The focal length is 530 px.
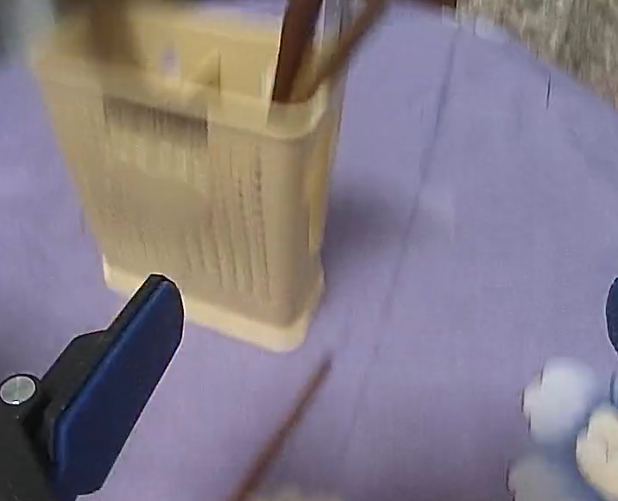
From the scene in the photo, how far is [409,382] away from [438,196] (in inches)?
6.25

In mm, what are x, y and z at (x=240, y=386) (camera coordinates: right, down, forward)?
(-38, 75, 282)

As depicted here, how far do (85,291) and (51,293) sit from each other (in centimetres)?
2.4

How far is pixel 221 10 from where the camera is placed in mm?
567

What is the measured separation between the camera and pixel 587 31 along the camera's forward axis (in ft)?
2.290

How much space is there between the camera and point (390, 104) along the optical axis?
0.465 meters

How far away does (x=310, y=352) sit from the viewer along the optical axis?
299 millimetres

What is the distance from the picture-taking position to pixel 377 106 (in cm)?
46.2

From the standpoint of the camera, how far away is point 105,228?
0.928ft

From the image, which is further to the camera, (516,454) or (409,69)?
(409,69)

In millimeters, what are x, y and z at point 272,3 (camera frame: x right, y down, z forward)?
(-49, -285, 572)

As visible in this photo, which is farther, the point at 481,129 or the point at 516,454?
the point at 481,129

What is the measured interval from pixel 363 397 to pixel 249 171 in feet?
0.467

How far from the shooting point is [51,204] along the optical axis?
14.27 inches

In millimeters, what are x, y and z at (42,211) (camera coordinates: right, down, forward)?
(-197, -18, 357)

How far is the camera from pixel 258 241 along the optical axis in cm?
23.9

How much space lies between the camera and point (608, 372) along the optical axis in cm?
28.1

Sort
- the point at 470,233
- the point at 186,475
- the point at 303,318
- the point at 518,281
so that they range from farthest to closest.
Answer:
the point at 470,233 > the point at 518,281 > the point at 303,318 > the point at 186,475

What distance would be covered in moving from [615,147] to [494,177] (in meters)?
0.146

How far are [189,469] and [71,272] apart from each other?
0.499 ft

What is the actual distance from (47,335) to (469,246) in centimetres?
28.0

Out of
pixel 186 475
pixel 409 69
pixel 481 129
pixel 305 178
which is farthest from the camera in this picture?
pixel 409 69
